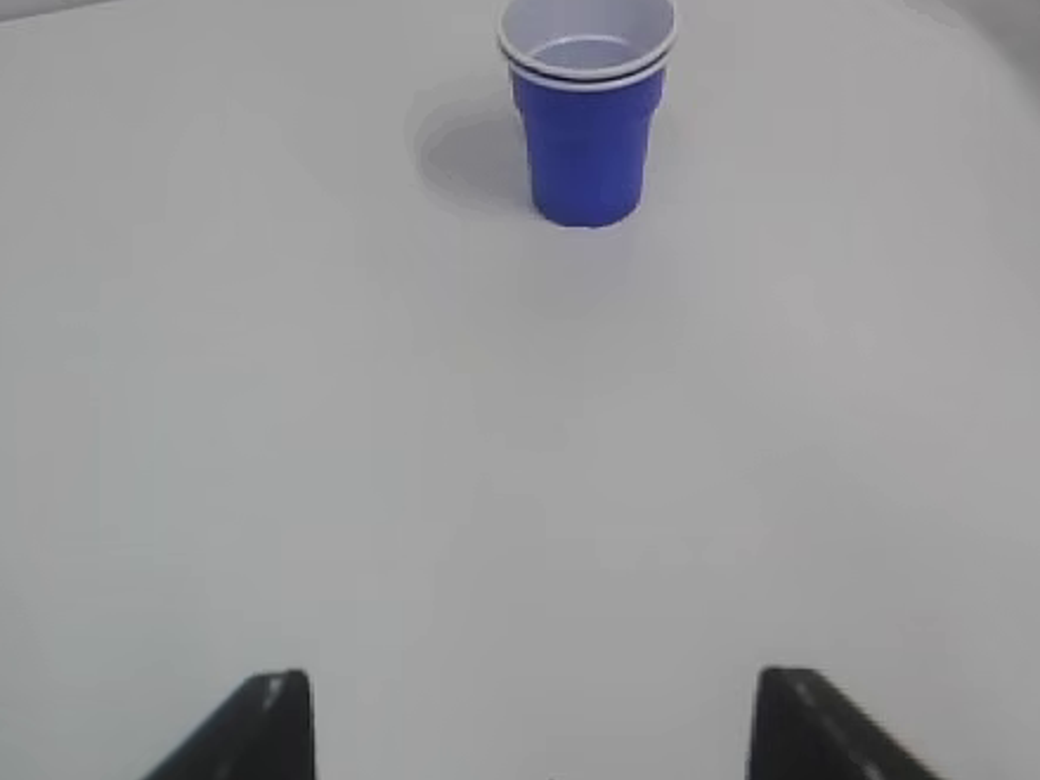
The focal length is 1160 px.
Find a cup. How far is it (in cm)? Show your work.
Position in the image: (585, 39)
Endpoints: (516, 100), (660, 100)
Span in pixels = 660 - 516 = 144 px
True span: about 5.8 cm
Depth = focal length * true span / span in pixels = 1160 * 5.8 / 144 = 46.7 cm
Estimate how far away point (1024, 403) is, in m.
0.444
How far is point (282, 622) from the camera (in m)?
0.399
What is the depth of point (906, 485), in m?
0.422
